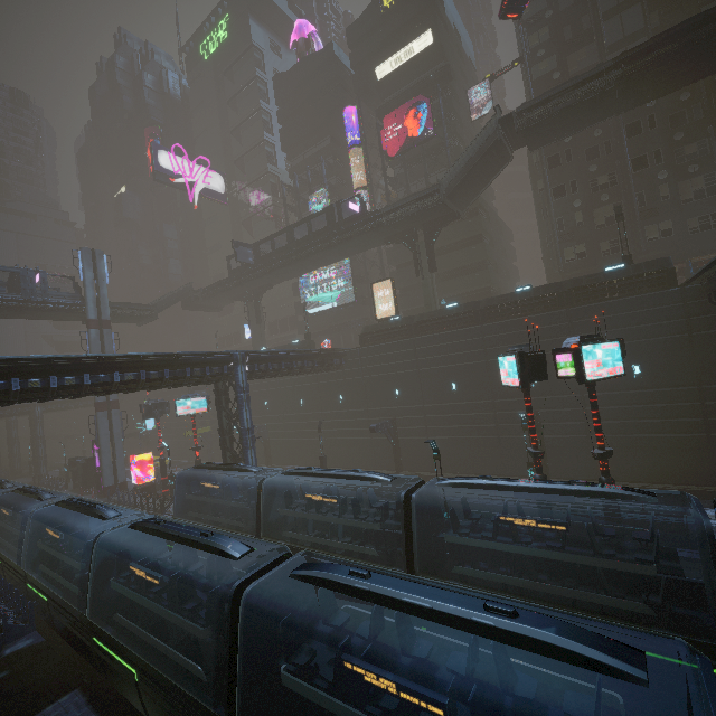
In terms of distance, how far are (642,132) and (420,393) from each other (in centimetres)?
2865

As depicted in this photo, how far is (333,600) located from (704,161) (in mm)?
41126

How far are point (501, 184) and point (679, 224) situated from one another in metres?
57.7

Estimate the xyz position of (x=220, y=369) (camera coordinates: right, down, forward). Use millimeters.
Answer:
(-9397, 805, 24547)

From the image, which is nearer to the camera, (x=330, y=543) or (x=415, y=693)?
(x=415, y=693)

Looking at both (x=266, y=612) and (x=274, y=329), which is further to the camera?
(x=274, y=329)

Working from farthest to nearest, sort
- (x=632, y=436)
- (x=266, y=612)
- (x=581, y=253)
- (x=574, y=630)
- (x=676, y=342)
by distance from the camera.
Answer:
(x=581, y=253) > (x=632, y=436) > (x=676, y=342) > (x=266, y=612) > (x=574, y=630)

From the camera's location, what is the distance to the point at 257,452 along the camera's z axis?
45.0 metres

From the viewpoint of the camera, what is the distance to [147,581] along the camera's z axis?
434 inches

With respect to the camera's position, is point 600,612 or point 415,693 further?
point 600,612

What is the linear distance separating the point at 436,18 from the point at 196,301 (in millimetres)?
45971

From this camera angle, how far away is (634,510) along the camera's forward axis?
63.6 feet

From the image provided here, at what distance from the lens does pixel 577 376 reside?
13500mm

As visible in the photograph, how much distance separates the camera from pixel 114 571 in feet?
42.6

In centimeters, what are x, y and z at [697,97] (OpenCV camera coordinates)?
(2746, -2104, 2895)

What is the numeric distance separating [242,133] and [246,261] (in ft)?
134

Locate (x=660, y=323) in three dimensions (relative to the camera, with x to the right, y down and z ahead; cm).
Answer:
(1868, -211, 2209)

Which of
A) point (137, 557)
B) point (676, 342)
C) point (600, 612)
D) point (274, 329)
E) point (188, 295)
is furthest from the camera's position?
point (274, 329)

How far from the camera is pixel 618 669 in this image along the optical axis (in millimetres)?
4613

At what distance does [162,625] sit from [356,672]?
8.69 metres

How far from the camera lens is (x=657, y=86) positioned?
80.8ft

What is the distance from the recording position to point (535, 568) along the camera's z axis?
12727mm

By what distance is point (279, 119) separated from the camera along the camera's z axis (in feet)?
182
